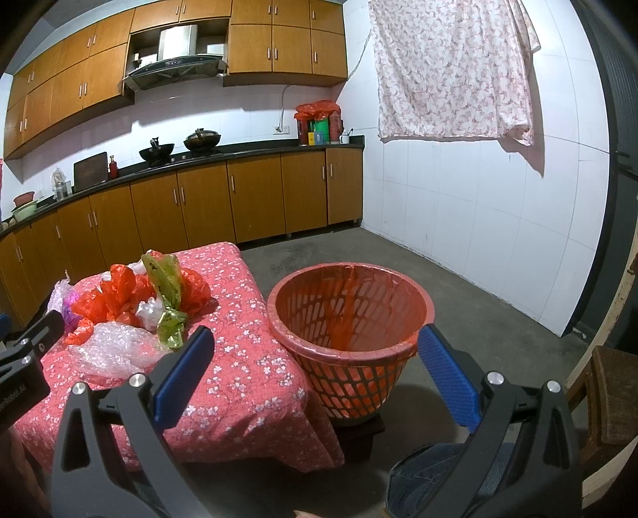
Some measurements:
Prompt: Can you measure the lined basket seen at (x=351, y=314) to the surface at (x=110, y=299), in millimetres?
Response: I get 479 millimetres.

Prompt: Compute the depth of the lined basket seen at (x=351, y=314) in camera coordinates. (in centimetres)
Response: Depth: 54.1 centimetres.

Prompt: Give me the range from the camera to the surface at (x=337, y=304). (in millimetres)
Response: About 538 millimetres from the camera.

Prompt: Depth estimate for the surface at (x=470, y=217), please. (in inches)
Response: Its depth is about 47.6 inches.

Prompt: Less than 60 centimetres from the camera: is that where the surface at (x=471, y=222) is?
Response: No

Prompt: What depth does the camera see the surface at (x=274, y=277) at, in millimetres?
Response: Its depth is about 1509 millimetres.

